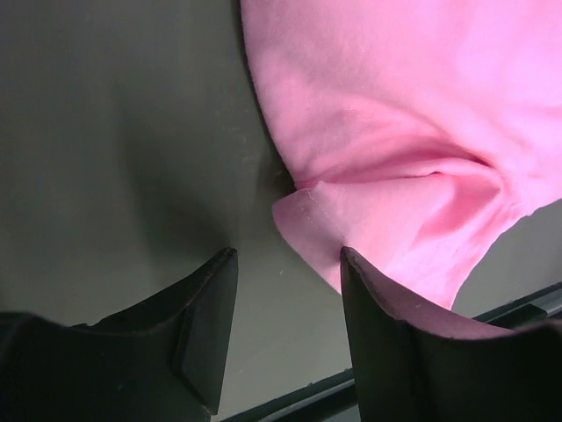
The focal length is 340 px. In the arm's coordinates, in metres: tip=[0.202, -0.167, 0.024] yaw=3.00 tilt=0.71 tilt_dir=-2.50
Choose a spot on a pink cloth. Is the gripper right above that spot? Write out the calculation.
Pink cloth: pixel (413, 113)
Spot straight below the gripper: (271, 241)
Error right in the image ≈ 0.066 m
Error up in the image ≈ 0.055 m
Image right, in the arm's axes = (cos(yaw), sin(yaw)) = (cos(3.00), sin(3.00)) = (-0.990, 0.141)
Image up, in the arm's axes = (-sin(yaw), cos(yaw)) = (-0.141, -0.990)
Move = error right × image right + error up × image up = 0.066 × (-0.990, 0.141) + 0.055 × (-0.141, -0.990) = (-0.073, -0.045) m
Target = tip + move = (0.202, -0.167) + (-0.073, -0.045) = (0.129, -0.212) m
Length of the move = √((-0.073)² + (-0.045)²) = 0.086 m
Lined up (within 0.02 m)? 0.086 ≥ 0.02, so no
